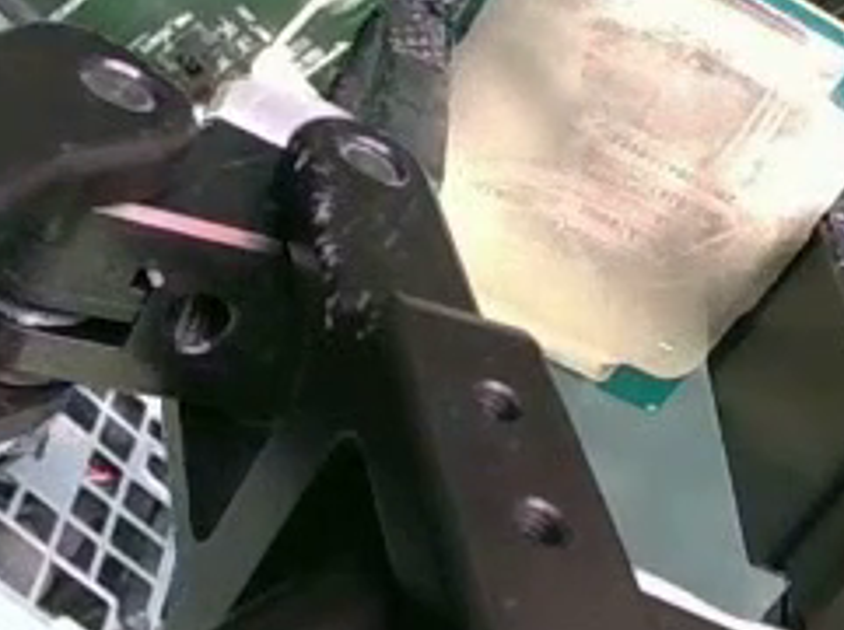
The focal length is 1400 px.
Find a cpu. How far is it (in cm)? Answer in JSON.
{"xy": [667, 166], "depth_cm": 14.3}
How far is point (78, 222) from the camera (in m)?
0.098
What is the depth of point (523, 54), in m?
0.137
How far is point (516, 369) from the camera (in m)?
0.091
